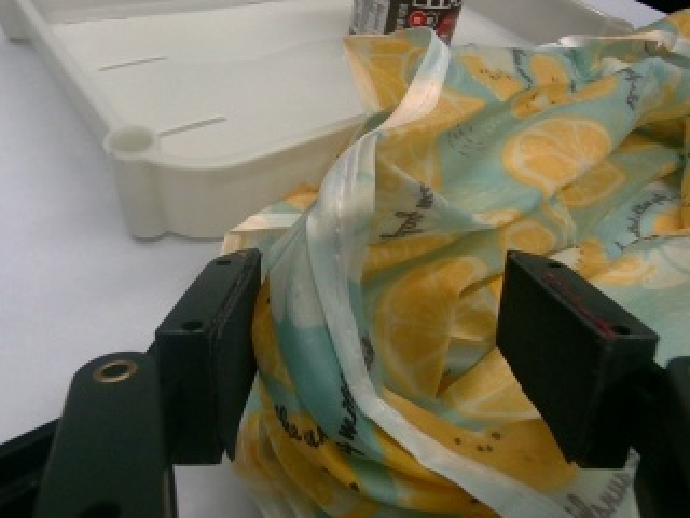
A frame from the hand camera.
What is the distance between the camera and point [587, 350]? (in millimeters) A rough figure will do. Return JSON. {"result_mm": 71}
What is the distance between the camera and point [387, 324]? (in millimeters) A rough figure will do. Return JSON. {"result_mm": 104}
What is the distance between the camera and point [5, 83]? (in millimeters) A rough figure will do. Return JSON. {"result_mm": 213}
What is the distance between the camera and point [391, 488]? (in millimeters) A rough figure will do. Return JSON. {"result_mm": 78}
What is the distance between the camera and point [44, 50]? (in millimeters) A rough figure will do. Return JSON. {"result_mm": 195}
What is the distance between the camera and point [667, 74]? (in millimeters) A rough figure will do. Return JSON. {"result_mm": 193}
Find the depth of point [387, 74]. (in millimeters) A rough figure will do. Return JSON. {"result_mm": 138}
